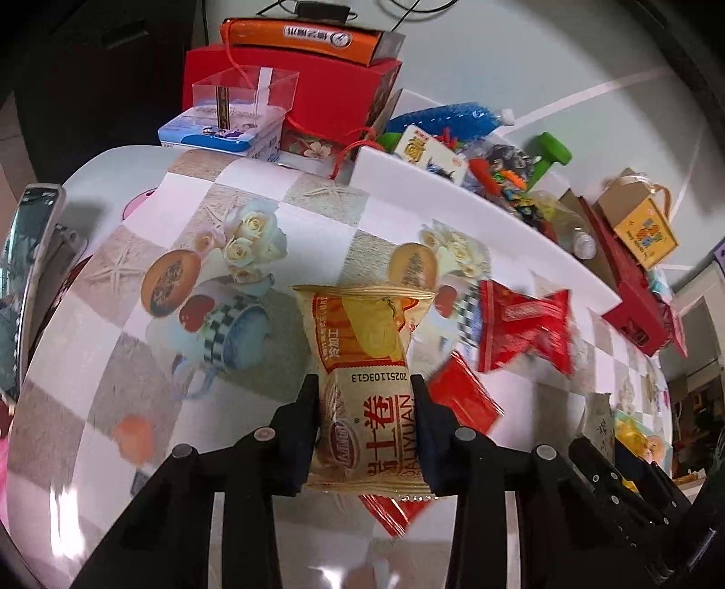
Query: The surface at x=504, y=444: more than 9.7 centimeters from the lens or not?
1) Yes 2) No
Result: 1
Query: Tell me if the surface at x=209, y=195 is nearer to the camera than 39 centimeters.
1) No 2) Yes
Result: 2
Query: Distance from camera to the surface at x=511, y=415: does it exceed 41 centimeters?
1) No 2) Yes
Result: 1
